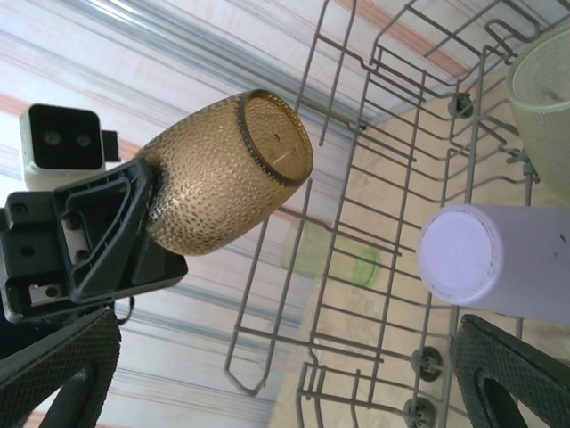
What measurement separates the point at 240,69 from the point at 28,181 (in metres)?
0.60

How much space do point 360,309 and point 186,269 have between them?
0.39 m

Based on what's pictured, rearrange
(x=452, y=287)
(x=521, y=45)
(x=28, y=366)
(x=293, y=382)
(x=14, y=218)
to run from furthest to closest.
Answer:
(x=293, y=382) → (x=521, y=45) → (x=452, y=287) → (x=14, y=218) → (x=28, y=366)

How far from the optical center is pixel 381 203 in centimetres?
60.9

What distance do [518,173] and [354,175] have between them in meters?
0.40

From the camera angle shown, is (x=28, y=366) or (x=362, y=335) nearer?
(x=28, y=366)

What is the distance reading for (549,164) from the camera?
0.717 ft

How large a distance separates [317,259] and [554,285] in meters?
0.33

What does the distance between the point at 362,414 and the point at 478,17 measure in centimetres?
54.0

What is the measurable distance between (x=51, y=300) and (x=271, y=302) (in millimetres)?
614

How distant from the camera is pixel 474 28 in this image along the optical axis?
1.519 ft

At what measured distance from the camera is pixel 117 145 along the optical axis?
0.26m

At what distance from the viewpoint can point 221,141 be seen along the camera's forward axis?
0.494ft

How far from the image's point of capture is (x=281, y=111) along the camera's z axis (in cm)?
17.1

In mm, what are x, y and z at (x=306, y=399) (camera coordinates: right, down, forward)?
(41, 322, 598)

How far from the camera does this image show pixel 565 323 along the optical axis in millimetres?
222

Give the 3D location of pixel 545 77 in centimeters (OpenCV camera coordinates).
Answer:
(14.9, -7.6, 19.7)

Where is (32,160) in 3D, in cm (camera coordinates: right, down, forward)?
(-15.0, -3.0, 20.9)

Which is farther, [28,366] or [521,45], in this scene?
[521,45]

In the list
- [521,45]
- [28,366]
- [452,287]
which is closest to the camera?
[28,366]

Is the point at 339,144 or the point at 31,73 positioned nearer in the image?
the point at 31,73

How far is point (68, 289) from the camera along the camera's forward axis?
0.625ft

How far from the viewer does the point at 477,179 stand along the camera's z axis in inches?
16.58
